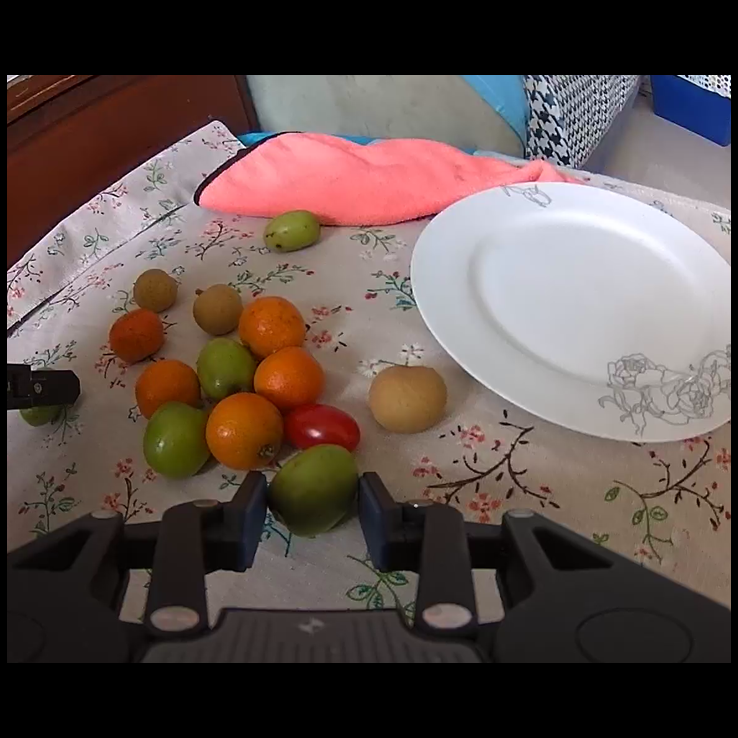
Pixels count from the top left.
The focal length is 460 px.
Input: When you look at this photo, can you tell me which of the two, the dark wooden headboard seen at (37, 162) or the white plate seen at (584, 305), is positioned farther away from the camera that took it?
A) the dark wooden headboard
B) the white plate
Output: A
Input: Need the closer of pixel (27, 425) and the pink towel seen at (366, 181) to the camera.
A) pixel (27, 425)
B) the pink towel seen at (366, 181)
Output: A
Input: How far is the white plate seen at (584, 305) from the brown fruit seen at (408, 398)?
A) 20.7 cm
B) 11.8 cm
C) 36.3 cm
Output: B
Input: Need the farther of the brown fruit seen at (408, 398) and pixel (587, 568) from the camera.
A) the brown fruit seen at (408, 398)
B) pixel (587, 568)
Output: A
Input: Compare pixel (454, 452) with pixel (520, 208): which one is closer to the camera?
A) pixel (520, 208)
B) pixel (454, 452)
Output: B
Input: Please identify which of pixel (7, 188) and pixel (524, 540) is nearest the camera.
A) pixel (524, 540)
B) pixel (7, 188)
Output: A
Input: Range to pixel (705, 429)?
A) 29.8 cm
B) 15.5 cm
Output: B
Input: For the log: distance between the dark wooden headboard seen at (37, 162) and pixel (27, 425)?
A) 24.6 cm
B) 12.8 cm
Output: A
